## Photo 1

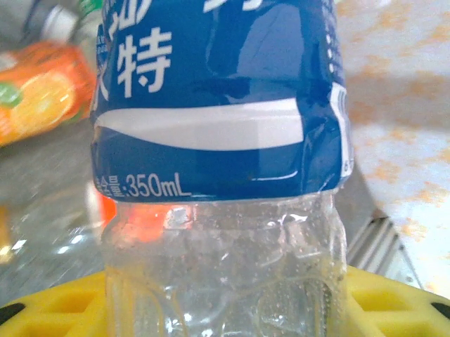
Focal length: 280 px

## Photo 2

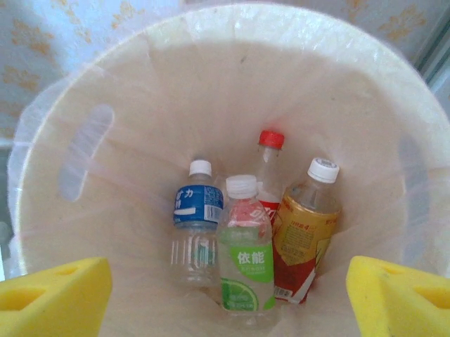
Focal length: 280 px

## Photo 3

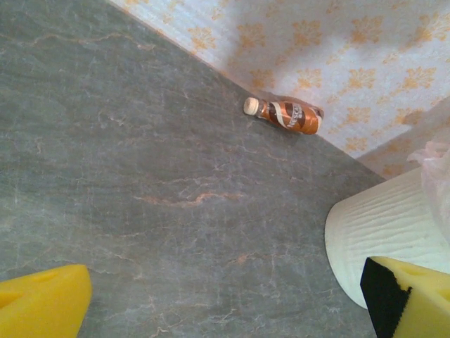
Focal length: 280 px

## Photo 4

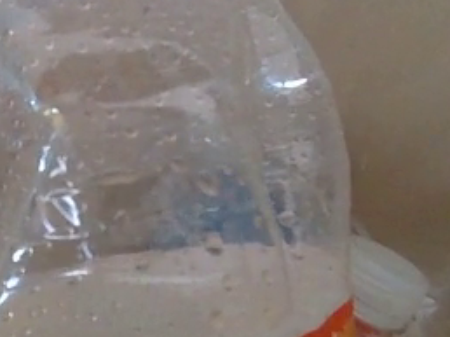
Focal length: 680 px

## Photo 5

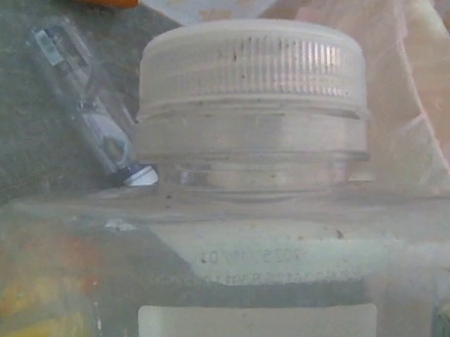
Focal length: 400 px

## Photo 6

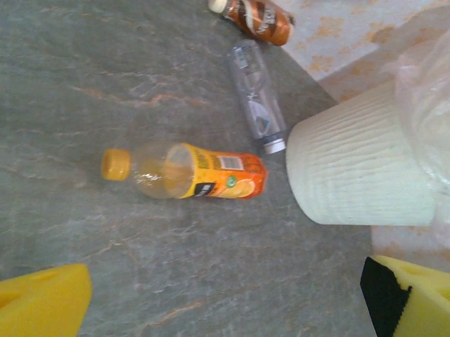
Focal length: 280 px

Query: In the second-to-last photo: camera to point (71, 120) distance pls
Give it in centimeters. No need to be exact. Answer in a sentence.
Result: The depth of point (71, 120) is 42 cm.
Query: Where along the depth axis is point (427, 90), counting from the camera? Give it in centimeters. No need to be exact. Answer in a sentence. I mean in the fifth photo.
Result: Point (427, 90) appears at a camera distance of 49 cm.
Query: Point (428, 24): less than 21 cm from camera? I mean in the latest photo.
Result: no
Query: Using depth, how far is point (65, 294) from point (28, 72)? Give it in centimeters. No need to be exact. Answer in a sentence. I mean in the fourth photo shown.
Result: Point (28, 72) lies at a distance from point (65, 294) of about 2 cm.
